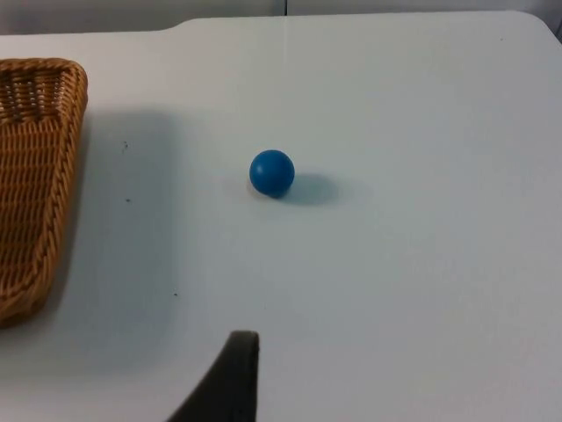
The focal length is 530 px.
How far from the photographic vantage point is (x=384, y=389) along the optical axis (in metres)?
0.38

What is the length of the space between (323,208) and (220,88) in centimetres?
20.4

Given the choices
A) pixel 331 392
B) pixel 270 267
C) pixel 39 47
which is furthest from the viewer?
pixel 39 47

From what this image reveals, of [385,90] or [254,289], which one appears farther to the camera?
[385,90]

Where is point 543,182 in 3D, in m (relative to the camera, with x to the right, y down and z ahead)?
(0.249, -0.041, 0.512)

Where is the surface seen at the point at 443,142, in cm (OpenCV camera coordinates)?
(16.5, -8.4, 54.5)

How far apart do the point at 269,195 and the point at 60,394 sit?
9.26 inches

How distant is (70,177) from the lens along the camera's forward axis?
0.43 meters

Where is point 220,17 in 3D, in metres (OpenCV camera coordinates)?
(-0.080, -0.280, 0.722)

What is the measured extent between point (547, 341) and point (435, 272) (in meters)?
0.10

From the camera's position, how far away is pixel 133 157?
52.3 centimetres

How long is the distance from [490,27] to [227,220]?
1.465 ft

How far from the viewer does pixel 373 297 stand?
1.403 ft

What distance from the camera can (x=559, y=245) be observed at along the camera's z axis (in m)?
0.46

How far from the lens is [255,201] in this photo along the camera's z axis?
0.49 metres

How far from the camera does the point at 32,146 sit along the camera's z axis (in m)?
0.52

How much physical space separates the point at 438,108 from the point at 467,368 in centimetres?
29.9

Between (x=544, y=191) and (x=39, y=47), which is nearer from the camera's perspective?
(x=544, y=191)

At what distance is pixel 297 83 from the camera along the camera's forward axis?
60.3 centimetres

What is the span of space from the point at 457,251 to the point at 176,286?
237 millimetres

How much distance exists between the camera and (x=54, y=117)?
54.1 centimetres

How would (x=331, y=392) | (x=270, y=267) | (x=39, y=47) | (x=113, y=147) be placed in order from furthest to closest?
(x=39, y=47), (x=113, y=147), (x=270, y=267), (x=331, y=392)

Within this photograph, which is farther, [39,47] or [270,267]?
[39,47]
